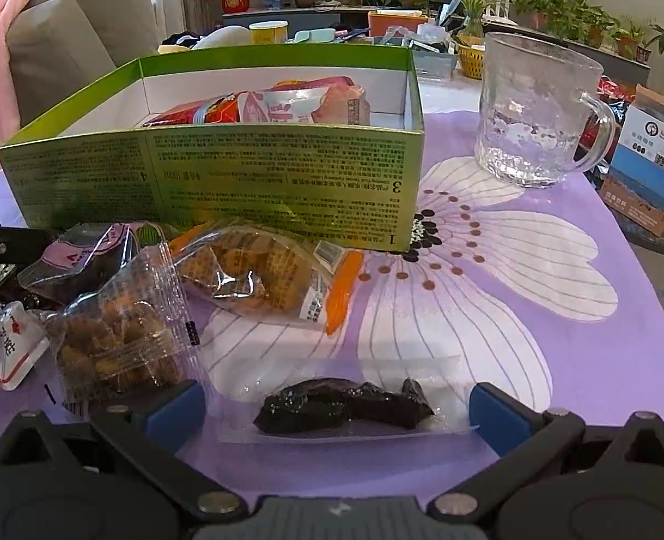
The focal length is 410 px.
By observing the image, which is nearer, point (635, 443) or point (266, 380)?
point (635, 443)

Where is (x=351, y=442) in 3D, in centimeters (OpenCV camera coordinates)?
(0.7, 6.1, 13.5)

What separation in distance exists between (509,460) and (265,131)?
16.0 cm

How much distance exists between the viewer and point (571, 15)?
1731 millimetres

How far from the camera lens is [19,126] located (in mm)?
422

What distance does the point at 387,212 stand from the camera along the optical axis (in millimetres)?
197

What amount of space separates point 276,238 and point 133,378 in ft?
0.27

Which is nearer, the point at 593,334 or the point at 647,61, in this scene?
the point at 593,334

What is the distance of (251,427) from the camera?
5.51 inches

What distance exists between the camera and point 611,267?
202mm

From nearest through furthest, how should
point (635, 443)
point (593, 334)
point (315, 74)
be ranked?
point (635, 443)
point (593, 334)
point (315, 74)

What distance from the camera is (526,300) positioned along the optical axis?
7.27 inches

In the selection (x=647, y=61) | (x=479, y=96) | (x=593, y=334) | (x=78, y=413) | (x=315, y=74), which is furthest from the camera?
(x=647, y=61)

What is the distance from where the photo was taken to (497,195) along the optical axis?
0.838 ft

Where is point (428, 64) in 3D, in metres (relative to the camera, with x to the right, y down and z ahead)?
(0.193, -0.418, 0.732)

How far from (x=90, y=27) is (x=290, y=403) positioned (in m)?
0.57

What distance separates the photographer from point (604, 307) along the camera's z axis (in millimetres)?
179

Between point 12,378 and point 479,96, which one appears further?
point 479,96

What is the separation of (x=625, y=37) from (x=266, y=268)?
2.79m

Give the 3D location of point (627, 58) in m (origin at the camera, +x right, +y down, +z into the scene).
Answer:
(1.839, -1.362, 1.778)

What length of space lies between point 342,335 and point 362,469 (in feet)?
0.20

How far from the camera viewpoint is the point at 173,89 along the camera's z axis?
360mm

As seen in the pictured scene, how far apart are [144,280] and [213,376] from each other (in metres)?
0.05
